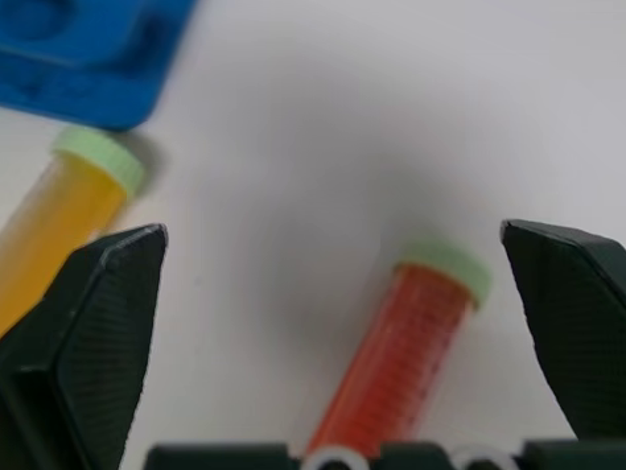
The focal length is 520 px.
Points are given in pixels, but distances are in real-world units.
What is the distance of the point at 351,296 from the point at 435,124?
83mm

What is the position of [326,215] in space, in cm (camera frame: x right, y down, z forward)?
(0.5, -0.7, 20.2)

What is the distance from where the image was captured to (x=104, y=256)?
7.6 cm

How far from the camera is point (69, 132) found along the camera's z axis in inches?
7.21

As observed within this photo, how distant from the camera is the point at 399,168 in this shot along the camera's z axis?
0.696 feet

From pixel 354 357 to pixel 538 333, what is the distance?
3.50 inches

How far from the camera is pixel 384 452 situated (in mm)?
57

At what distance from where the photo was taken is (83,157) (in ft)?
0.576

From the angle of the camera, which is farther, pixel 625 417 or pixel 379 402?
pixel 379 402

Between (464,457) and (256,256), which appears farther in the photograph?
(256,256)

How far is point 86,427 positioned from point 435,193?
168mm

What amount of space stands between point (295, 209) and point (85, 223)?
0.250 feet

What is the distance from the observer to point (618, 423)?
0.231 feet

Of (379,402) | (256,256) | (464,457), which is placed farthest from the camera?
(256,256)

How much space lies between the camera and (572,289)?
8.1cm

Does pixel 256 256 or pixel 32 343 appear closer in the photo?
pixel 32 343

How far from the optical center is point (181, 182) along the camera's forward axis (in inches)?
7.96

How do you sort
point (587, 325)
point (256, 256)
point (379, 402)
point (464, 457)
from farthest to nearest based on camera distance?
point (256, 256), point (379, 402), point (587, 325), point (464, 457)

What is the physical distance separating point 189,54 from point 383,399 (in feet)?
0.537

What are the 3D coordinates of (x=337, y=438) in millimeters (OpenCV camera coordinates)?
(7, 62, 160)

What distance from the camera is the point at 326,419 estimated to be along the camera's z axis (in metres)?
0.168

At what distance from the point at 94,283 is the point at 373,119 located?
169 millimetres

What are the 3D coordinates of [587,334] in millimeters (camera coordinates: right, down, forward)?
(40, 14, 77)
